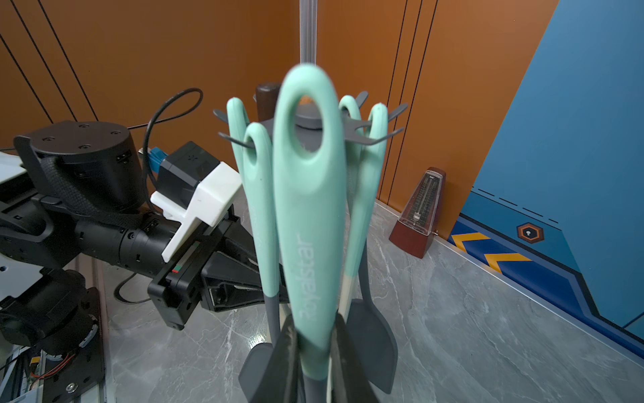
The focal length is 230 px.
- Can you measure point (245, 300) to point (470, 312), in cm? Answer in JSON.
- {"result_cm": 47.8}
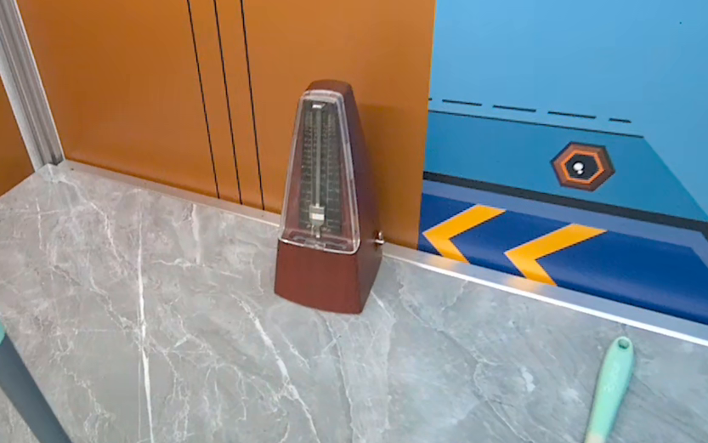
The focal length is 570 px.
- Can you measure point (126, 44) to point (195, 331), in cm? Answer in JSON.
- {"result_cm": 38.0}
